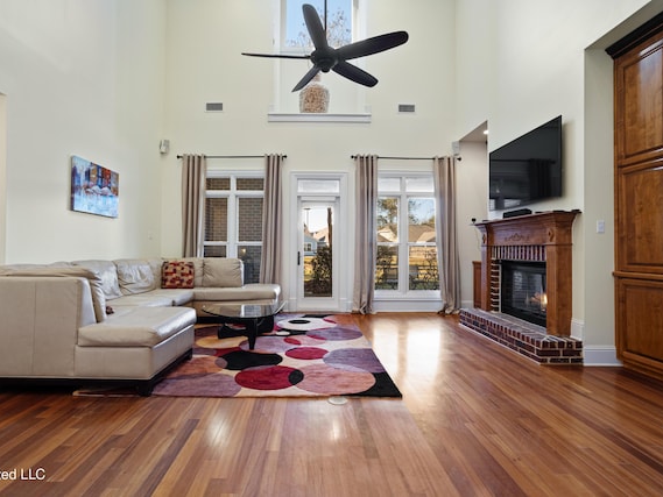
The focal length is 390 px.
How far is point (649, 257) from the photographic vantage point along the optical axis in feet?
10.4

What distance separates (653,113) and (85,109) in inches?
216

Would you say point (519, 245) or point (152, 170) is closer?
point (519, 245)

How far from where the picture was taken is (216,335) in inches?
175

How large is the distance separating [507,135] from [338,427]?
419 centimetres

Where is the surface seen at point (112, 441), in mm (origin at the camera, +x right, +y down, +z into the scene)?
(-1162, 1025, 1996)

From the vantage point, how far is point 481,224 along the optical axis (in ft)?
16.8

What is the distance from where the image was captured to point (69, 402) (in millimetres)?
2506

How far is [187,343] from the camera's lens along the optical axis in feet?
11.0

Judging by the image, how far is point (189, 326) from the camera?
133 inches

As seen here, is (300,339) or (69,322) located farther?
(300,339)

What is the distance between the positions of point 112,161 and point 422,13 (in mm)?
5566

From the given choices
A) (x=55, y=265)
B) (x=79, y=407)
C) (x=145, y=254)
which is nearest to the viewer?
(x=79, y=407)

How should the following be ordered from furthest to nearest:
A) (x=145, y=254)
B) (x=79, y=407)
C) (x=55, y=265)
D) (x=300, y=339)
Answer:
(x=145, y=254), (x=300, y=339), (x=55, y=265), (x=79, y=407)

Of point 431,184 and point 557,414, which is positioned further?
point 431,184

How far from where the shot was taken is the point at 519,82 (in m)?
4.60

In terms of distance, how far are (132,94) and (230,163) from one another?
173cm

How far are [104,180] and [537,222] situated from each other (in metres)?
5.00

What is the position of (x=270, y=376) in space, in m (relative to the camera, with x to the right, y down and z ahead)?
(-0.49, 1.02, 3.06)

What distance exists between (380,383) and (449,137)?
4956 mm

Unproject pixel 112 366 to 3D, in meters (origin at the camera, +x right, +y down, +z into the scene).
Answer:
(-1.52, 0.82, 2.61)

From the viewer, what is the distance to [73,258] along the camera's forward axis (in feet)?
13.5

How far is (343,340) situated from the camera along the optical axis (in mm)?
4368
